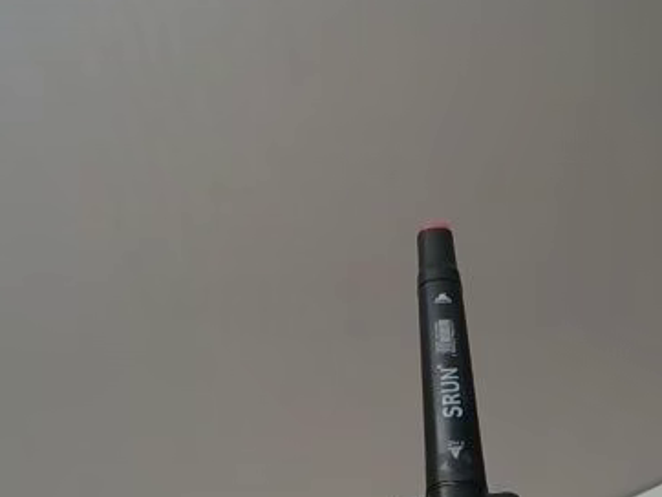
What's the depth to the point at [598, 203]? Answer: 16.8 in from the camera.
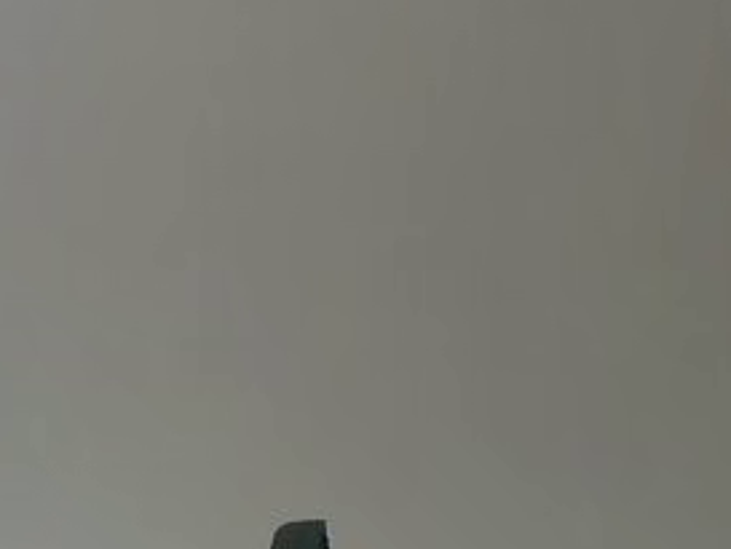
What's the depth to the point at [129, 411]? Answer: 17.8 in from the camera.
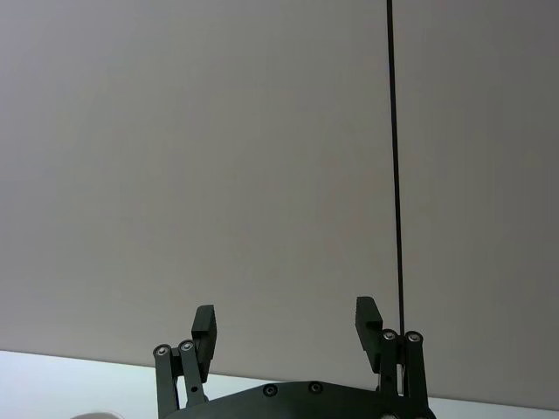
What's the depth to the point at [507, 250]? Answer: 11.6 in from the camera.
